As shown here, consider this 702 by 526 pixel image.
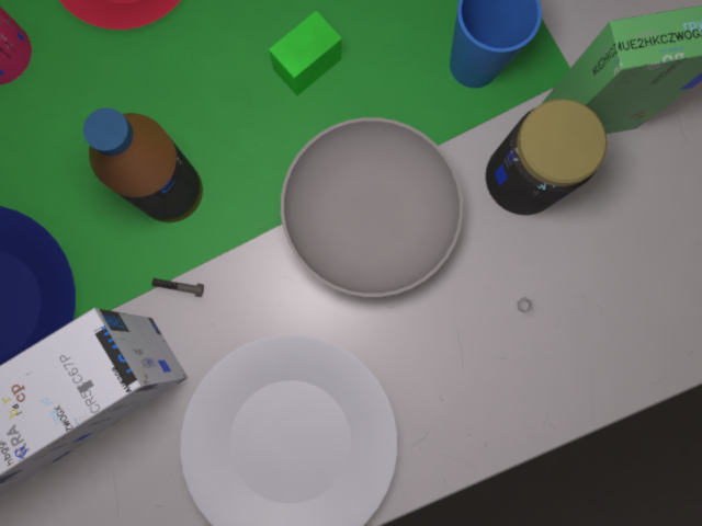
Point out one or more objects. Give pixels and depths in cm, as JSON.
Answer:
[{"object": "bowl", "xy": [371, 207], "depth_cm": 65.0}, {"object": "plate", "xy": [289, 437], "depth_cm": 62.4}, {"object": "cup", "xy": [490, 31], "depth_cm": 64.9}, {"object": "bottle", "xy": [142, 164], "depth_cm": 50.4}]

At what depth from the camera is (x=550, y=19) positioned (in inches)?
26.88

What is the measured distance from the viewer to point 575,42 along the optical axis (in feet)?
2.232

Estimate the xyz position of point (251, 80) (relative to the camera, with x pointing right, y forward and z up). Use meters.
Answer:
(-0.095, 0.667, 0.175)

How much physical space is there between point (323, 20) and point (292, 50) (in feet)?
0.132

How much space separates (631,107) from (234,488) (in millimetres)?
477

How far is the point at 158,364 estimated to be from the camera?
0.560 metres

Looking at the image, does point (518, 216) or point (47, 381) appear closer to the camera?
point (47, 381)

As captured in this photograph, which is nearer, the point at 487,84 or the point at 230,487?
the point at 230,487

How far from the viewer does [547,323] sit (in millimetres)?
646

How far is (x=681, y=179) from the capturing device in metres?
0.665

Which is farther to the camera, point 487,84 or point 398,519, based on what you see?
point 398,519

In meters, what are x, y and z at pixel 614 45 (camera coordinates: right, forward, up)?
(0.186, 0.490, 0.154)

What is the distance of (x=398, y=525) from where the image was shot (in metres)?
1.524

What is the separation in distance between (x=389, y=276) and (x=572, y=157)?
0.189 meters

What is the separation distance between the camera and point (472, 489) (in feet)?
5.043

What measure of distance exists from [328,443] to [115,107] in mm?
372

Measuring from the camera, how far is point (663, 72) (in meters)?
0.511
